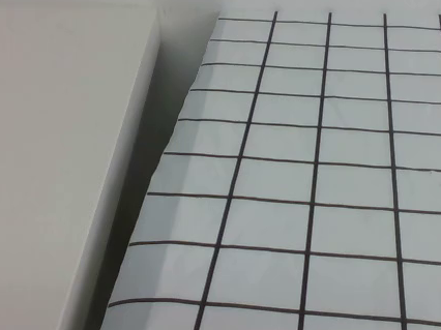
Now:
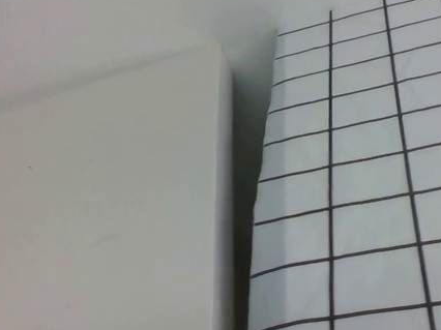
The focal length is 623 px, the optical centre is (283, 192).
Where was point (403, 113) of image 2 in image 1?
[323, 126]
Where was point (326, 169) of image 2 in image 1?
[235, 159]
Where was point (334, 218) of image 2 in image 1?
[231, 208]
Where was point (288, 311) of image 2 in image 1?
[159, 287]
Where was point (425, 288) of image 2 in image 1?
[303, 296]
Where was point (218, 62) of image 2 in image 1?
[152, 26]
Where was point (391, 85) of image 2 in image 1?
[318, 98]
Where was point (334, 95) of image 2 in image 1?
[261, 91]
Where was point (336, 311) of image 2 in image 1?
[209, 298]
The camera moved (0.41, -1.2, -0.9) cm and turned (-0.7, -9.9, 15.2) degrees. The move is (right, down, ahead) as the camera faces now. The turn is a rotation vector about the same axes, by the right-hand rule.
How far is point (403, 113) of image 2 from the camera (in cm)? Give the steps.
Match in image 1: (323, 126)
Lens distortion: small
With the camera's turn undone = (323, 126) rotated by (0.7, 9.9, -15.2) degrees = (412, 94)
Shift in y = 94 - 113 = -19 px
Pixels from centre = 94 - 192 = -98 px
Depth = (focal length · move down - pixels from centre · move ahead) / shift = (623 · (-1.2) - (-98) · (-0.9)) / (-19) = (-747.6 - 88.2) / (-19) = -835.8 / (-19) = 44.0 cm
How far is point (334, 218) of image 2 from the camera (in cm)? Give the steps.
Match in image 1: (231, 208)
Lens distortion: small
With the camera's turn undone = (231, 208) rotated by (0.7, 9.9, -15.2) degrees = (343, 199)
Shift in y = 199 - 218 = -19 px
Pixels from centre = 199 - 192 = 7 px
Depth = (focal length · move down - pixels from centre · move ahead) / shift = (623 · (-1.2) - 7 · (-0.9)) / (-19) = (-747.6 - (-6.3)) / (-19) = -741.3 / (-19) = 39.0 cm
